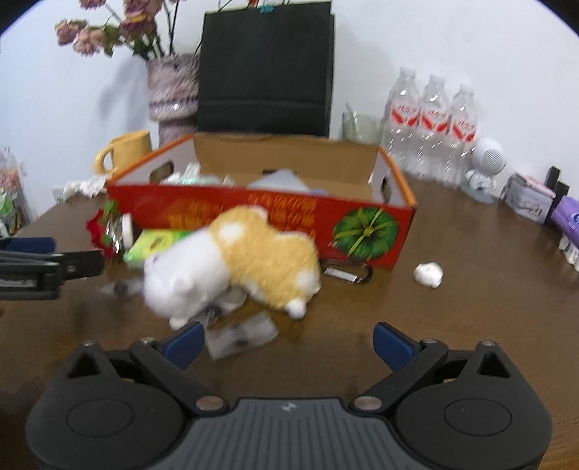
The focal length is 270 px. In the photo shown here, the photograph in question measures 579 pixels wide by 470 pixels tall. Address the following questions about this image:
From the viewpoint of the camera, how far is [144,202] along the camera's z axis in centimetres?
24.8

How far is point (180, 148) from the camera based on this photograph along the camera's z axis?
1.266 ft

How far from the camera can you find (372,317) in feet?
0.686

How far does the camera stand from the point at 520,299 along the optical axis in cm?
22.4

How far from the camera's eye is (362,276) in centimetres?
24.7

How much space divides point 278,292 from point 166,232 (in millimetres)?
150

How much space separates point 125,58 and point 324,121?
24.85 inches

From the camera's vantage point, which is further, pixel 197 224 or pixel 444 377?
pixel 197 224

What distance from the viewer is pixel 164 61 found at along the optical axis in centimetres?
38.2

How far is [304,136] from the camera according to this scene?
1.447 ft

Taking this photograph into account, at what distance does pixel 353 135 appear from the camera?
0.475m

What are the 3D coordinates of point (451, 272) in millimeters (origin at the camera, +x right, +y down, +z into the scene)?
(176, 13, 258)

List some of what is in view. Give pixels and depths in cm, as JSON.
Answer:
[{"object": "white wad", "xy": [428, 275], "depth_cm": 23.8}, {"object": "metal clip", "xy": [347, 275], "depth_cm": 24.5}, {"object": "white-and-tan plush toy", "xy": [235, 264], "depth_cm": 19.3}, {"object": "open red cardboard box", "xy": [289, 212], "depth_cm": 23.5}]

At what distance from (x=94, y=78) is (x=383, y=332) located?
3.267 ft

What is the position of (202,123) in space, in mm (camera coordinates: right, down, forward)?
(-176, -274, 465)

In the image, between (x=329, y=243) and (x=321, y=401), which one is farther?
(x=329, y=243)

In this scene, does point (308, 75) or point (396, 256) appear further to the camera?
point (308, 75)

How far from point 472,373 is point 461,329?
16.9 cm
